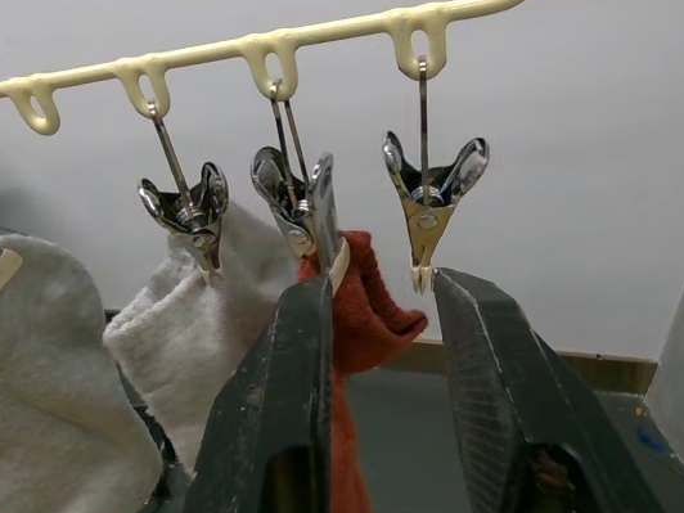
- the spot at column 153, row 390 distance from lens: 7.9 in
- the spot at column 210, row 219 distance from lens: 7.1 in
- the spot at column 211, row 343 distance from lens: 7.8 in
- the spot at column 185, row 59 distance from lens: 7.0 in
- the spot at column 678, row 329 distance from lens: 36.7 in
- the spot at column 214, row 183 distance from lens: 7.2 in
